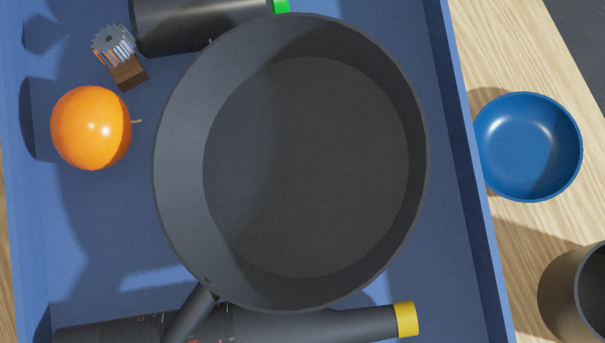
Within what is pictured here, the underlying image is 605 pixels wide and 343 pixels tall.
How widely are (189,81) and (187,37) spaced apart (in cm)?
6.1

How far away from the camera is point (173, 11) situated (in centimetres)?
72.1

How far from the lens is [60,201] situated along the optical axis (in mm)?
759

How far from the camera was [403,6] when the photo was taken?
795mm

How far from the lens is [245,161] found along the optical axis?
0.703 meters

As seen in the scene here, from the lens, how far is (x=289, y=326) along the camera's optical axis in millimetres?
665

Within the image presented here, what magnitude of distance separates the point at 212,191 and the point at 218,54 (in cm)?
11.9

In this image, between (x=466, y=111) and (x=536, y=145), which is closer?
(x=466, y=111)

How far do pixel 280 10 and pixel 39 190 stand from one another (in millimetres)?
278

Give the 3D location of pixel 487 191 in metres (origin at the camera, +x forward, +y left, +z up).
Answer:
(0.761, -0.173, -0.019)

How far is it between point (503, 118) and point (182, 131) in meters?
0.299

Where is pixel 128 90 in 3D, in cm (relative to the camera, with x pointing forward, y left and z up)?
(77.8, 16.6, 7.7)

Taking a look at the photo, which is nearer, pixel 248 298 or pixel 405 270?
pixel 248 298

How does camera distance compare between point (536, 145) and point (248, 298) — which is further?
point (536, 145)

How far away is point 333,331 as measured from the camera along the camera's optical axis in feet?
2.224

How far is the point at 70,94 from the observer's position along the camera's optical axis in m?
0.712

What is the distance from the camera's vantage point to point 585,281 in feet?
2.430
